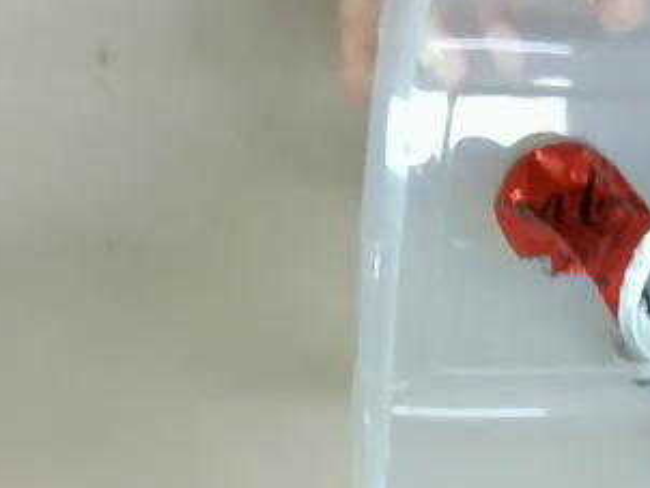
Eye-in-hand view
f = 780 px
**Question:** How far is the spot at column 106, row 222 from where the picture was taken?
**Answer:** It's 377 mm away.

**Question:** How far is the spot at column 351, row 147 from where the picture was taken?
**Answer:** It's 393 mm away.

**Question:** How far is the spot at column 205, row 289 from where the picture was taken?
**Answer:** It's 392 mm away.

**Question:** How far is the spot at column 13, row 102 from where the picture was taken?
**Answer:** It's 357 mm away.

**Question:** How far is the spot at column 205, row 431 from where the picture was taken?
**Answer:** It's 405 mm away.

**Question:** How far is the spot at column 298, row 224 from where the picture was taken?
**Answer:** It's 395 mm away.

